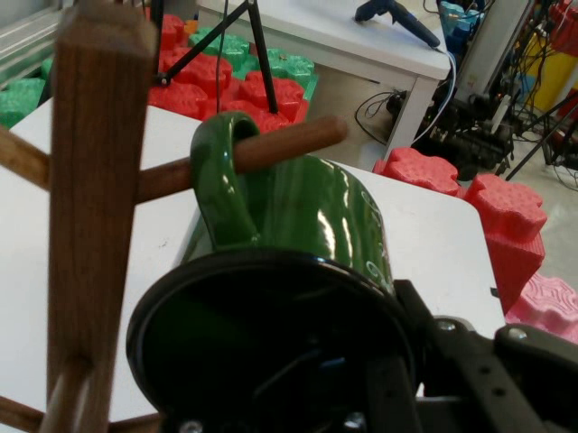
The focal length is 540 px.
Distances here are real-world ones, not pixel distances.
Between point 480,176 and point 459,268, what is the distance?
351mm

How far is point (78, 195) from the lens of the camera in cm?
15.0

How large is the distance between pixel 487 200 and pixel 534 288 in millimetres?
242

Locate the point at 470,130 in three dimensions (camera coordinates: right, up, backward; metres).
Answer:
(0.680, 0.322, -2.060)

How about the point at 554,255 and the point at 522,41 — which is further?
the point at 522,41

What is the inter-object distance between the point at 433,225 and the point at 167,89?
0.541 m

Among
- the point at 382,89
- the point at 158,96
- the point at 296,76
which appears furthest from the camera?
the point at 382,89

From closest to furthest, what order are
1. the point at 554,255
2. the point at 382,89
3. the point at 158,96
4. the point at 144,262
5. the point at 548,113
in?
1. the point at 144,262
2. the point at 158,96
3. the point at 554,255
4. the point at 548,113
5. the point at 382,89

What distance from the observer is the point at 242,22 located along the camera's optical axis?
4.037 feet

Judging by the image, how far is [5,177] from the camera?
583 mm

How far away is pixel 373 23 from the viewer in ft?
4.509

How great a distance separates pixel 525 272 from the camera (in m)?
0.913

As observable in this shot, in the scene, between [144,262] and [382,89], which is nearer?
[144,262]

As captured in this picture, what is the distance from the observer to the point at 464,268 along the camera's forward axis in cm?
64.7

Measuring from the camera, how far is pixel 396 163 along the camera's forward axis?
91.8cm

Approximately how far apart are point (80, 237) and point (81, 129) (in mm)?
34

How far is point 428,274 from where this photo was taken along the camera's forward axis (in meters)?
0.621

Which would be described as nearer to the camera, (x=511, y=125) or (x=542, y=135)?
(x=511, y=125)

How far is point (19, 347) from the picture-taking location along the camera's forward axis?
0.426 m

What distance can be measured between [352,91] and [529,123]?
92.5 cm

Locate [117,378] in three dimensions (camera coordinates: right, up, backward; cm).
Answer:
(-13.3, -12.6, -42.5)

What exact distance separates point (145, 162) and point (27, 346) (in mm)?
295

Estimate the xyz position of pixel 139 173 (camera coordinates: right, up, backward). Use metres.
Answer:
(-0.041, 0.012, -0.151)
